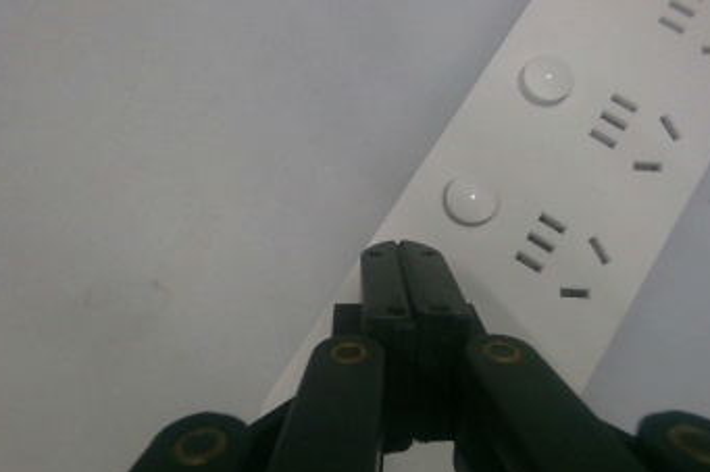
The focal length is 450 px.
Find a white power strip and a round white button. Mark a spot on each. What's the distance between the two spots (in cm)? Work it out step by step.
White power strip: pixel (575, 196), depth ≈ 12.4 cm
Round white button: pixel (471, 198), depth ≈ 12.3 cm
Difference across the image ≈ 2.9 cm
Depth difference = 12.4 − 12.3 = 0.1 cm
Straight-line distance = √(difference across the image² + depth difference²) = √(2.9² + 0.1²) = 2.9 cm
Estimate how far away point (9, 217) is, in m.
0.158
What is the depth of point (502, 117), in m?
0.129
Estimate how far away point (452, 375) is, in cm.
7.4
